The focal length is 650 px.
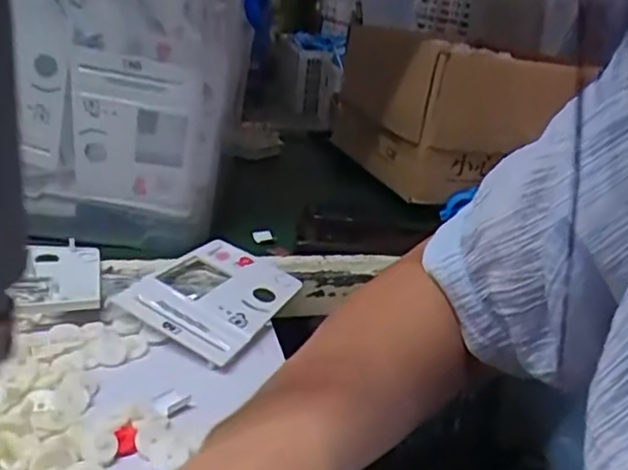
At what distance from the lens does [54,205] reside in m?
0.665

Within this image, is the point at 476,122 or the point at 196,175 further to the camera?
the point at 476,122

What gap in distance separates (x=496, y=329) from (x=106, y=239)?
17.77 inches

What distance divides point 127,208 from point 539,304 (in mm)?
464

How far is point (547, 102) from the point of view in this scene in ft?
2.658

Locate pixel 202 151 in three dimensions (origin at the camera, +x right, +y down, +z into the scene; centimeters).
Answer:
(-11.5, -8.6, 66.4)

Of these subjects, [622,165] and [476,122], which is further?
[476,122]

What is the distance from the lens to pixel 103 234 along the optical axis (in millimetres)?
674

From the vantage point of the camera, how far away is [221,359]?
50.1cm

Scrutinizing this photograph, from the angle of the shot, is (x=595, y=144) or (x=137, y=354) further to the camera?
(x=137, y=354)

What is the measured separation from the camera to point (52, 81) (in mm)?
586

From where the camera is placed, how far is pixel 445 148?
0.761 m

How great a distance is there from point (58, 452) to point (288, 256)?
12.87 inches

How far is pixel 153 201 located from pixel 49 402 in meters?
0.280

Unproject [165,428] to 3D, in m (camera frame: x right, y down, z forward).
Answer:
(-0.098, 0.128, 0.428)

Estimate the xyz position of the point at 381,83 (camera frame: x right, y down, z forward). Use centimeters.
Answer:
(10.2, -23.0, 98.1)

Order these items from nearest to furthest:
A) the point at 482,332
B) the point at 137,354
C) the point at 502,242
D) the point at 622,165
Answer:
1. the point at 622,165
2. the point at 502,242
3. the point at 482,332
4. the point at 137,354

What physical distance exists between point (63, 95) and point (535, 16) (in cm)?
111.4

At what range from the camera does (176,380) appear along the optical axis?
476 mm

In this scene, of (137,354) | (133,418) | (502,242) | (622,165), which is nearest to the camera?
(622,165)

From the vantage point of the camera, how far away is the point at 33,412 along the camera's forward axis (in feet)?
1.381

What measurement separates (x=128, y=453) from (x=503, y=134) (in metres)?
0.585

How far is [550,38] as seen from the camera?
1.391 metres
